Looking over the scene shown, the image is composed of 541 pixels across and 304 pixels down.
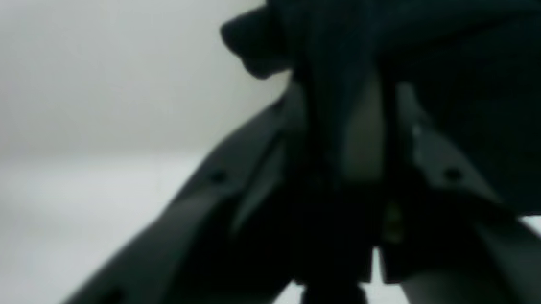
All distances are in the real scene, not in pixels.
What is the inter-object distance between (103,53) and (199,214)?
208 mm

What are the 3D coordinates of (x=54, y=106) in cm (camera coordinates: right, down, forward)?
(-10.5, -2.3, 27.6)

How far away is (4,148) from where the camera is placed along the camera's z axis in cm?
28.4

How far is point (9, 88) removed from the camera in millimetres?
283

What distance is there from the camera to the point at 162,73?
257 mm

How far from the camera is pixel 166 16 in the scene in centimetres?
25.6

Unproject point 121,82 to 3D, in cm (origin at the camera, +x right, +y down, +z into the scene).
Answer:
(-7.1, -3.4, 26.4)

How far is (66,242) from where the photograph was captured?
0.902 ft

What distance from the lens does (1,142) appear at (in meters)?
0.285

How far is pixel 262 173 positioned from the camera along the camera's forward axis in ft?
0.300

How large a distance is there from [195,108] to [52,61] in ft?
0.264

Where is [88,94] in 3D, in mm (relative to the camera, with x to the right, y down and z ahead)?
(-87, -29, 269)

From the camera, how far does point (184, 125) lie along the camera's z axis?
0.832 feet

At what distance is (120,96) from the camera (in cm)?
26.4

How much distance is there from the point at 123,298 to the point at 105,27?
223 mm
